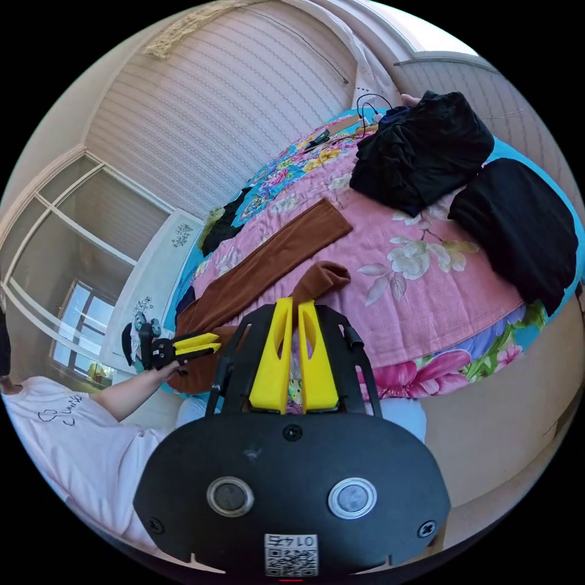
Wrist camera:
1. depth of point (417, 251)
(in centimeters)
about 24 centimeters
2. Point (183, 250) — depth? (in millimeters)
about 1510 millimeters
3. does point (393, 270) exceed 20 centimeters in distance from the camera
yes
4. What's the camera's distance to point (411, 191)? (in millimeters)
about 240 millimeters
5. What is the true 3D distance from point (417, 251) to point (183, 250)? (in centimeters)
about 189 centimeters
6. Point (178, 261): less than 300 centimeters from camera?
yes
